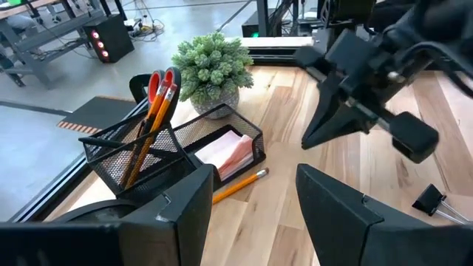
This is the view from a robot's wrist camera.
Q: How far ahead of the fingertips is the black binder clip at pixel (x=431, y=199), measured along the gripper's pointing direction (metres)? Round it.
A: 0.14
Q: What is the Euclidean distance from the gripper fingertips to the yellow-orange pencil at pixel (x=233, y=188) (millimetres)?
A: 229
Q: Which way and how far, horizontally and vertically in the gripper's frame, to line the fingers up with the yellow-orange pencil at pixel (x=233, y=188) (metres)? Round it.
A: 0.02 left; 0.13 down
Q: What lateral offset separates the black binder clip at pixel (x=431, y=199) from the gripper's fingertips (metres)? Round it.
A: 0.21 right
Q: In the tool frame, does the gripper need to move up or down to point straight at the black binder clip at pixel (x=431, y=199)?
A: down
